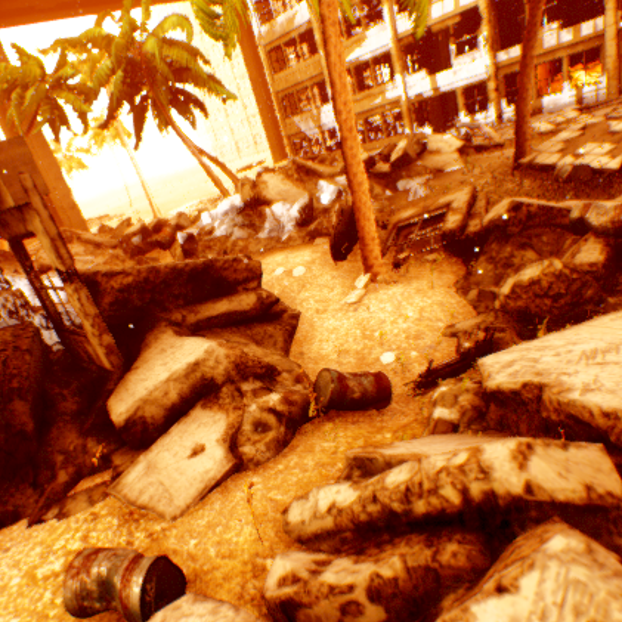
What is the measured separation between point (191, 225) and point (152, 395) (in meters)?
14.6

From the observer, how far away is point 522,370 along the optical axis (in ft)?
15.6

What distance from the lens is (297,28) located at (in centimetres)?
3208

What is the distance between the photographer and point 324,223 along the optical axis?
49.5ft

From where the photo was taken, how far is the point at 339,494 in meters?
3.84

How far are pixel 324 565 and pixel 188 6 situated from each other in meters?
95.8

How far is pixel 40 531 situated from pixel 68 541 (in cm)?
72

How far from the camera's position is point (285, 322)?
358 inches

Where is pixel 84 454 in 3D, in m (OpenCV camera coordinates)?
(-3.13, 1.98, 6.07)

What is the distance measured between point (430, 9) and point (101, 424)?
2821 cm

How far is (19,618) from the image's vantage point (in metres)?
3.74

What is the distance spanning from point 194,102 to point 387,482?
30.0 m

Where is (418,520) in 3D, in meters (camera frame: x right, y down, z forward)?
(0.74, 1.48, 3.34)

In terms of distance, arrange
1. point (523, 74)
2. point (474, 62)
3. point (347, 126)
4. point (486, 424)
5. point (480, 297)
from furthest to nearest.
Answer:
1. point (474, 62)
2. point (523, 74)
3. point (480, 297)
4. point (347, 126)
5. point (486, 424)

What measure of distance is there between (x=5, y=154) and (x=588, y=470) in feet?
20.5

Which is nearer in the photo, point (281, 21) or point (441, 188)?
point (441, 188)

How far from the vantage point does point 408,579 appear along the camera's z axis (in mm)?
2973

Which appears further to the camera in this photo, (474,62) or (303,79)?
(303,79)

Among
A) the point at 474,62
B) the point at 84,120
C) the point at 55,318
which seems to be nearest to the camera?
the point at 55,318

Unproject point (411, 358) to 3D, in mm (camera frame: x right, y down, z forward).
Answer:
(1523, 764, 7598)

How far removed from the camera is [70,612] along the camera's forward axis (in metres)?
3.41

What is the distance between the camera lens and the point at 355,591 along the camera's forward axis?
3010 millimetres

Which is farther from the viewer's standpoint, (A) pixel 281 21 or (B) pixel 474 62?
(A) pixel 281 21
